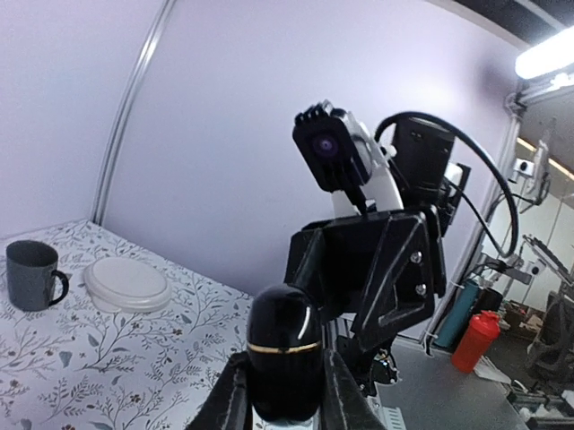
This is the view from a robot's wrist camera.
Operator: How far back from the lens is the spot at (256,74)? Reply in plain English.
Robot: Somewhere near 0.725 meters.
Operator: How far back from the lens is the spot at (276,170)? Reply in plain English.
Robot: Somewhere near 0.750 meters.
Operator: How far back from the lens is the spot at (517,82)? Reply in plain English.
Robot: Somewhere near 0.638 meters.
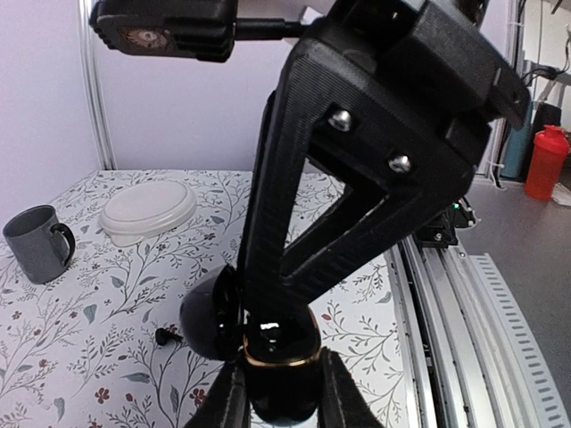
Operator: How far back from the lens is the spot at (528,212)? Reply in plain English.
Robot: Somewhere near 0.487 meters.
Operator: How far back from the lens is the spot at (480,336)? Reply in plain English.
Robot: Somewhere near 0.264 meters.
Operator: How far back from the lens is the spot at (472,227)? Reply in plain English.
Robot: Somewhere near 0.450 meters.
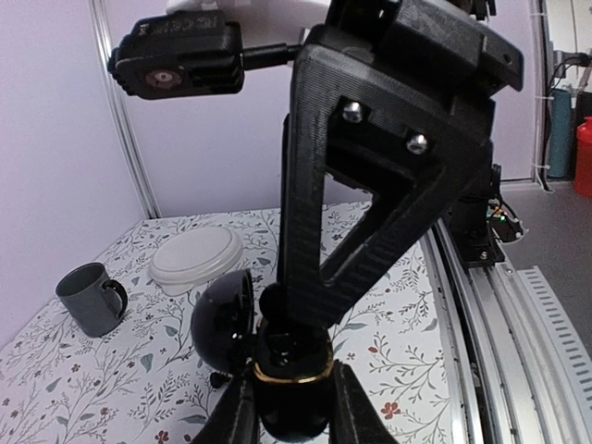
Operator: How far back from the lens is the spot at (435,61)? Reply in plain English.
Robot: Somewhere near 0.073 meters.
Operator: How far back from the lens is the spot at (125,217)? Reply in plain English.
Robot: Somewhere near 0.775 meters.
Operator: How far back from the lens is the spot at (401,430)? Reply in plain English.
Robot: Somewhere near 0.224 meters.
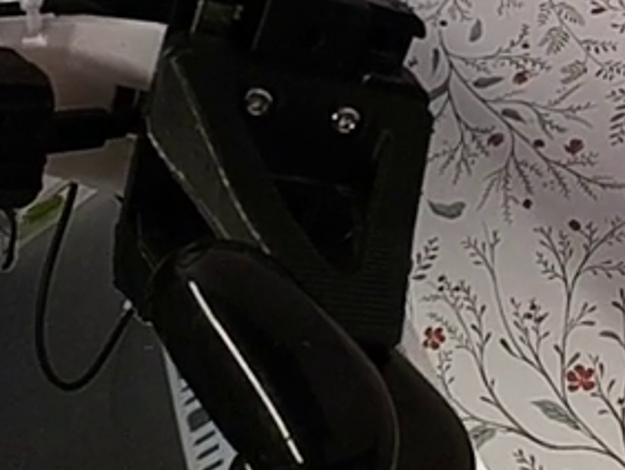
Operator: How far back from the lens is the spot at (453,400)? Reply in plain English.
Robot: Somewhere near 0.405 meters.
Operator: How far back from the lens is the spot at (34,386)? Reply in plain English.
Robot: Somewhere near 0.591 meters.
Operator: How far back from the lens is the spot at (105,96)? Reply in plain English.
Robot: Somewhere near 0.188 meters.
